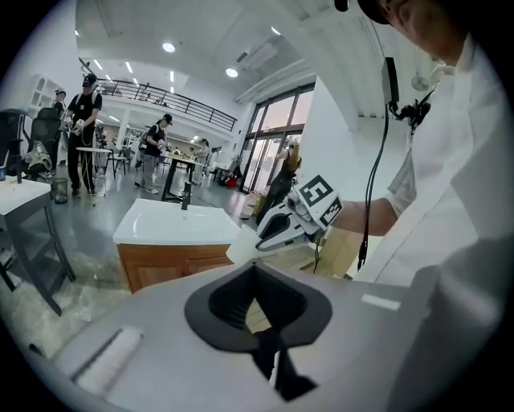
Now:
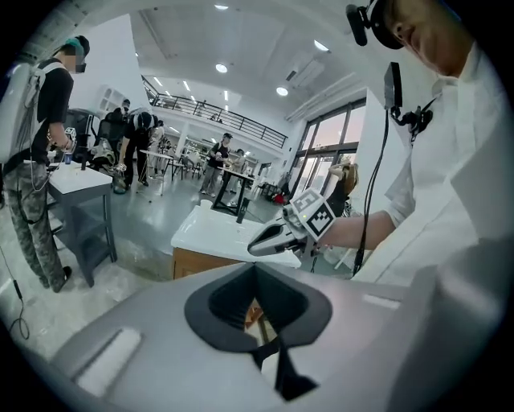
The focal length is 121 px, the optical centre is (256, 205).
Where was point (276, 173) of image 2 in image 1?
[227, 157]
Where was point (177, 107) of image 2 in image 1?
[117, 92]
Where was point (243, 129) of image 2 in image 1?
[190, 113]
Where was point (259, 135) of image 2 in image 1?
[207, 118]
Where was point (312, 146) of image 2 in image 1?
[260, 129]
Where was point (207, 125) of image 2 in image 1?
[151, 110]
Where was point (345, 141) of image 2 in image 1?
[292, 123]
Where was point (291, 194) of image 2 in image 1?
[244, 176]
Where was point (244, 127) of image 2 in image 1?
[191, 110]
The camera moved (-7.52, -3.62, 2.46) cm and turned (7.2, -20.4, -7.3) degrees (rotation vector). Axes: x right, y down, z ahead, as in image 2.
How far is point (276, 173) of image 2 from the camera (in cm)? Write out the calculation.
In image 1: (227, 157)
Lens distortion: small
With the camera's turn undone = (227, 157) rotated by (-7.2, 20.4, 7.3) degrees = (276, 174)
Disparity in y = 174 - 173 = 1 px, too small to triangulate
Estimated depth ≈ 550.3 cm
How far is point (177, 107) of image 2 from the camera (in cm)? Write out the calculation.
In image 1: (117, 92)
Lens distortion: too large to triangulate
Estimated depth ≈ 411.6 cm
